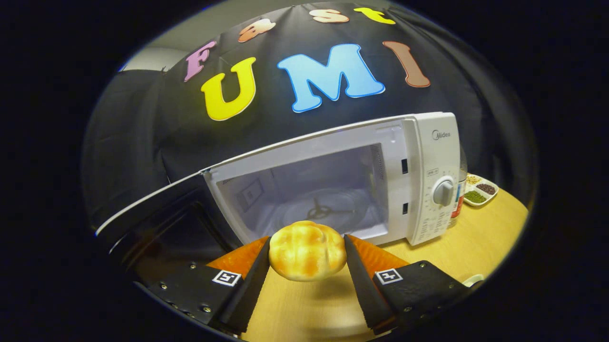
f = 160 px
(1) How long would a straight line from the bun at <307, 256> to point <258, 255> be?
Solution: 39 mm
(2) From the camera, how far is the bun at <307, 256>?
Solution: 106 mm
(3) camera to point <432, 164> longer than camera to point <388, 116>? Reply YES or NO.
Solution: NO
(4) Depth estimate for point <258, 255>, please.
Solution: 103 mm
